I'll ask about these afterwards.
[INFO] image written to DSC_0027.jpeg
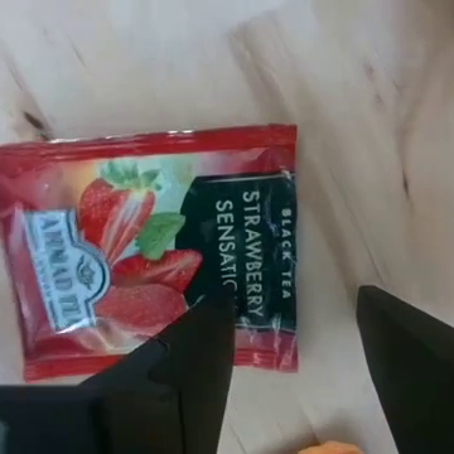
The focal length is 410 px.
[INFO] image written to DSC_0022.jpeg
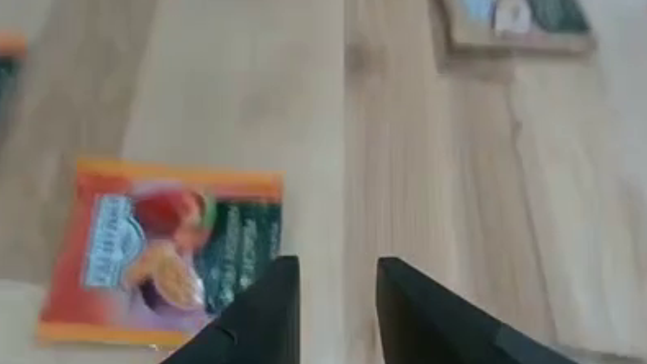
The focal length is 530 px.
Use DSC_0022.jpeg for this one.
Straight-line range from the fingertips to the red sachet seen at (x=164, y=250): 89 mm.
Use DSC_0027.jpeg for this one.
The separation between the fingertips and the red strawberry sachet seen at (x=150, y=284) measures 39 mm.
